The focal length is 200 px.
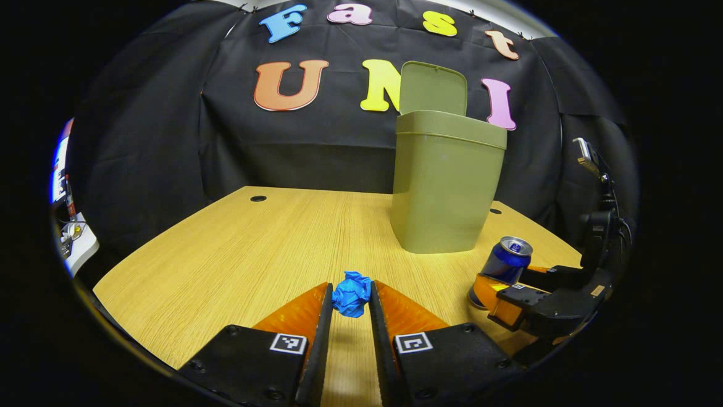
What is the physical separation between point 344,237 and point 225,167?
2.026 ft

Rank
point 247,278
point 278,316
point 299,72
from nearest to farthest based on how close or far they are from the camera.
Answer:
point 278,316, point 247,278, point 299,72

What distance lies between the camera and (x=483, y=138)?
256 mm

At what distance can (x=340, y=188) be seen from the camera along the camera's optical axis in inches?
28.10

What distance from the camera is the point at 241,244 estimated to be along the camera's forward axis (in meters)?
0.32

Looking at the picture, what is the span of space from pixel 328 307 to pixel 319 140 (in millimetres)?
650

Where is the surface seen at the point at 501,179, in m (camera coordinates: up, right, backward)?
(0.124, 0.640, -0.731)

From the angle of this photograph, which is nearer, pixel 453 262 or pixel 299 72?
pixel 453 262

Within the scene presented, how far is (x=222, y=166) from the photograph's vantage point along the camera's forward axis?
63.6cm

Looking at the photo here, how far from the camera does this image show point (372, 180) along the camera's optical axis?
0.71m

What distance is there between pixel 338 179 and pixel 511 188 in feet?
2.56

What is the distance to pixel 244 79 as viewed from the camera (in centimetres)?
52.9

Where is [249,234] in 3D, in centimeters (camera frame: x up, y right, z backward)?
(-7.2, -22.6, -34.9)

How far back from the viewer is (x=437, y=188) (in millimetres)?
297

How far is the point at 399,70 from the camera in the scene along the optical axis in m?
0.60

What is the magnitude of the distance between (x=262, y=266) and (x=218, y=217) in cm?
25.1

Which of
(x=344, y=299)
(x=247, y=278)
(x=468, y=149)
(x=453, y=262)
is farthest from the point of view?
(x=453, y=262)

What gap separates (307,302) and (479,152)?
12.57 inches

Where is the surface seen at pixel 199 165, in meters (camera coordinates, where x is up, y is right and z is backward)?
(0.177, -0.655, -0.591)

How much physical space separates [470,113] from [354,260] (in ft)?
2.52

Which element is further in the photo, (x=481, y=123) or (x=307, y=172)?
(x=307, y=172)

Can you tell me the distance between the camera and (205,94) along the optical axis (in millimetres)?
504

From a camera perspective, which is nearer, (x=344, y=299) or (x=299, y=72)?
(x=344, y=299)
